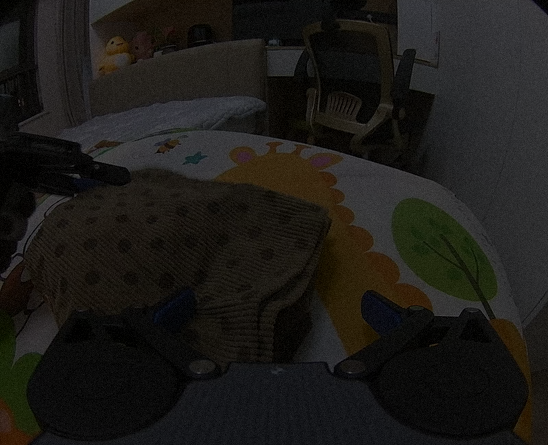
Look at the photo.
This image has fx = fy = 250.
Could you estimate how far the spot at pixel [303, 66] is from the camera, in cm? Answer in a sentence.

In camera coordinates, the spot at pixel [303, 66] has a depth of 109.3 cm.

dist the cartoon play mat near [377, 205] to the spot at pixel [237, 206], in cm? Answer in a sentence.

In the real scene, the cartoon play mat near [377, 205] and the spot at pixel [237, 206] are separated by 18.1 cm, point to point.

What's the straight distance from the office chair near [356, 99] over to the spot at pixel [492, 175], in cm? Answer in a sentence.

The office chair near [356, 99] and the spot at pixel [492, 175] sit about 64.2 cm from each other.

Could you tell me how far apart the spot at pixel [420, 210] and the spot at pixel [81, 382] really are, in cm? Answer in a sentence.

Measured in 3D, the distance from the spot at pixel [420, 210] to the spot at pixel [81, 382] is 33.2 cm.

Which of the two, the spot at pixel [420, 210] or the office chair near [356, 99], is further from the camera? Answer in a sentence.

Between the spot at pixel [420, 210] and the office chair near [356, 99], the one lying at greater depth is the office chair near [356, 99].

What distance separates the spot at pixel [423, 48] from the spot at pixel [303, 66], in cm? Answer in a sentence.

The spot at pixel [423, 48] and the spot at pixel [303, 66] sit about 70.3 cm from each other.

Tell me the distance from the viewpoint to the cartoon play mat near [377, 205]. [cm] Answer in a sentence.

The distance between the lens and the cartoon play mat near [377, 205] is 28.6 cm.

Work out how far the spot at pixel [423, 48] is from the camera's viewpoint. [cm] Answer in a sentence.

From the look of it, the spot at pixel [423, 48] is 96.5 cm from the camera.

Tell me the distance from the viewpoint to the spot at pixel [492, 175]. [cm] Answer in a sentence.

From the look of it, the spot at pixel [492, 175] is 59.0 cm from the camera.

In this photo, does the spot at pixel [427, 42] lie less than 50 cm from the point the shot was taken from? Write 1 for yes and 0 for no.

0

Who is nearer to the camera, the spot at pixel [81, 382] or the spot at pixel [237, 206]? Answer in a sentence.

Of the two, the spot at pixel [81, 382] and the spot at pixel [237, 206], the one nearest the camera is the spot at pixel [81, 382].

